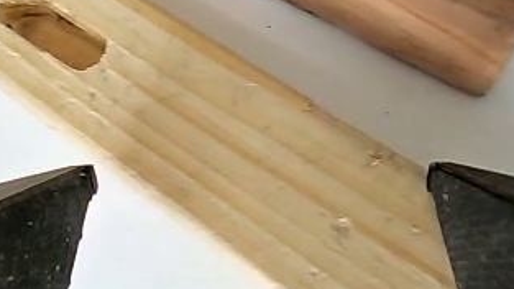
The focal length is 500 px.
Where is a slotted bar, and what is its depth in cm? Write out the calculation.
Position in the image: (197, 132)
Opposite edges: (95, 145), (186, 26)
Apparent span = sqrt((186 - 95)**2 + (145 - 26)**2) = 150 px
Real span ~ 3.4 cm
Depth = focal length * real span / apparent span = 500 * 3.4 / 150 = 11.3 cm
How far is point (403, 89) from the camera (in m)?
0.128
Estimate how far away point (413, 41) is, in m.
0.120
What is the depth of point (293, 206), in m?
0.099
